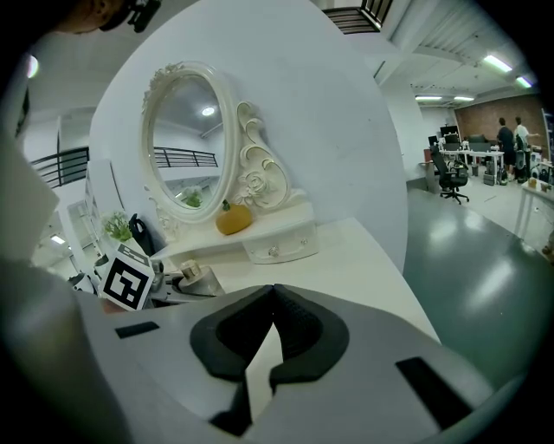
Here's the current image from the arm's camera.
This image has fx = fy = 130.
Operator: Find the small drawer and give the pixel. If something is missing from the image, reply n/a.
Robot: (277, 244)
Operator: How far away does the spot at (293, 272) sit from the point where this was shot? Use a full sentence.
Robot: The camera is separated from the spot at (293, 272) by 252 mm.
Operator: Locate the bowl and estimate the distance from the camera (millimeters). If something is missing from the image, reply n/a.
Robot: n/a
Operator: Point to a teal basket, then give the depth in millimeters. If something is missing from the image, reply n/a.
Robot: n/a
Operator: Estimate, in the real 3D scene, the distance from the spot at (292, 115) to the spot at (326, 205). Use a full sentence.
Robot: The distance of the spot at (292, 115) from the spot at (326, 205) is about 277 mm.
